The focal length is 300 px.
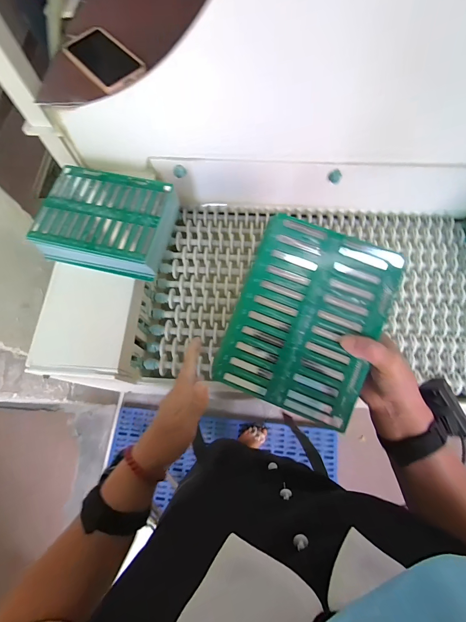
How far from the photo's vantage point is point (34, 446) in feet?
4.642

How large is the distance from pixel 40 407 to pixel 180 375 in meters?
1.302

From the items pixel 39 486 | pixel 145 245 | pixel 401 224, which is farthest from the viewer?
pixel 39 486

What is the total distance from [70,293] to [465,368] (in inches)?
28.43

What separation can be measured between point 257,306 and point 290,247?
0.257 feet

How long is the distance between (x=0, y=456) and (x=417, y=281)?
1846 mm

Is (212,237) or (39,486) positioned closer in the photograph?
(212,237)

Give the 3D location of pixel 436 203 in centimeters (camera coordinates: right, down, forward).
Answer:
(44.7, -23.7, 65.4)

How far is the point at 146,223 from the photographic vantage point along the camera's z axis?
49.2cm

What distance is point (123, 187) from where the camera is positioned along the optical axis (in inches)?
20.24

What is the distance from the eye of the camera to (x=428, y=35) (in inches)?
23.47

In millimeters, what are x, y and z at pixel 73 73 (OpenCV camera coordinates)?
(-290, -431, 539)

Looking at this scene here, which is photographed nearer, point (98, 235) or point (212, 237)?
point (98, 235)

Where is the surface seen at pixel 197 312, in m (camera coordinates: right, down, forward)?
(-0.072, 0.003, 0.613)

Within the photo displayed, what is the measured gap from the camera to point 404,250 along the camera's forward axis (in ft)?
2.109

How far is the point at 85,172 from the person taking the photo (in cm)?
53.5

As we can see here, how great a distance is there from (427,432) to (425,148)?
67.5 cm

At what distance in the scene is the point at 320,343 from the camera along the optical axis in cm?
33.1

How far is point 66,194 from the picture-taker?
51.5 centimetres

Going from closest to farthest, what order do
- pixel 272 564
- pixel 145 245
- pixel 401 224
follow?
pixel 272 564 → pixel 145 245 → pixel 401 224

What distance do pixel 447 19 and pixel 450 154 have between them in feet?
0.781

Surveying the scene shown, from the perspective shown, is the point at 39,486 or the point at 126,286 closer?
the point at 126,286

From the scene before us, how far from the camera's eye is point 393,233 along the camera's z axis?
654mm
